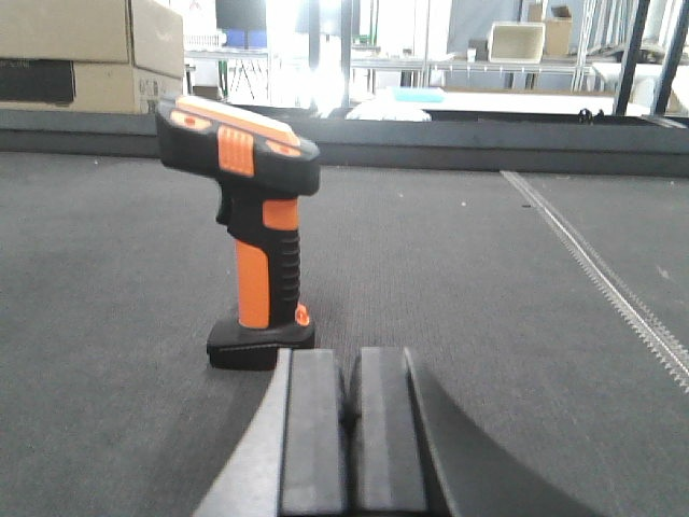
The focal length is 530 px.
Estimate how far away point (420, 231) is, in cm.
67.0
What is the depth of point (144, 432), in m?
0.325
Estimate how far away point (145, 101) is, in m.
1.040
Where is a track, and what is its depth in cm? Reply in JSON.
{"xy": [603, 275], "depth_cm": 55.7}
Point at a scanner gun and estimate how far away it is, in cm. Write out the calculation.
Location: (253, 226)
Endpoints: (234, 106), (264, 369)
Size in the image = √((264 − 234)² + (369 − 106)²) = 265 px
True size ≈ 18.3 cm
Distance = focal length × true size ÷ size in the image = 530 × 18.3 ÷ 265 = 36.6 cm
